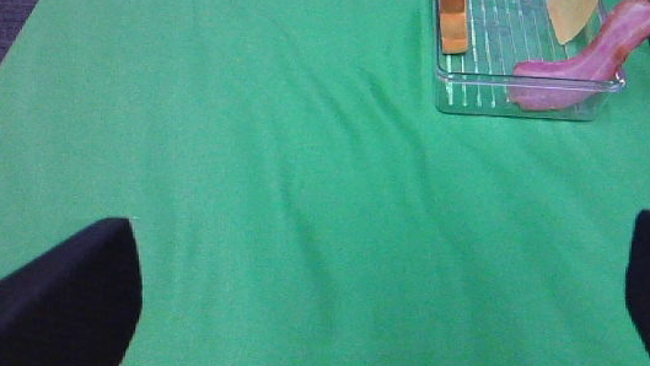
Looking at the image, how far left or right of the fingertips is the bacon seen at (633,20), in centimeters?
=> Right by 18.0 cm.
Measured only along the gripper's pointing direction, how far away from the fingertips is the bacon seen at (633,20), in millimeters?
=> 315 mm.
